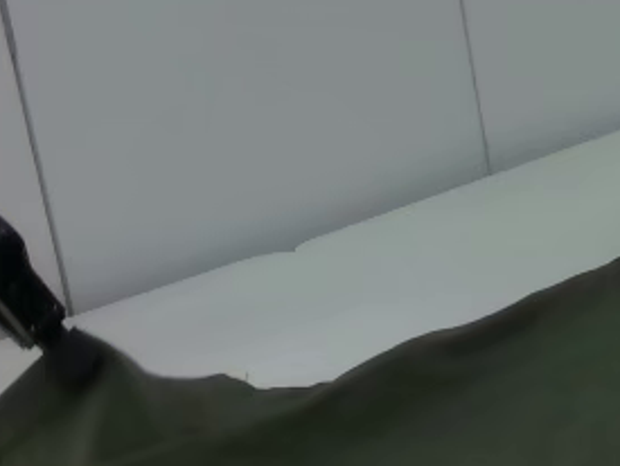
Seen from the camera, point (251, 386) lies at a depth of 0.705 m.
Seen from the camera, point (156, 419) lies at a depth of 0.667 m.
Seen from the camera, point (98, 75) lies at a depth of 0.994 m.
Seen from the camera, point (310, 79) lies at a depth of 1.088 m.
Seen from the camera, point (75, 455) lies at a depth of 0.646 m.
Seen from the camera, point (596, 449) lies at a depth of 0.543 m.
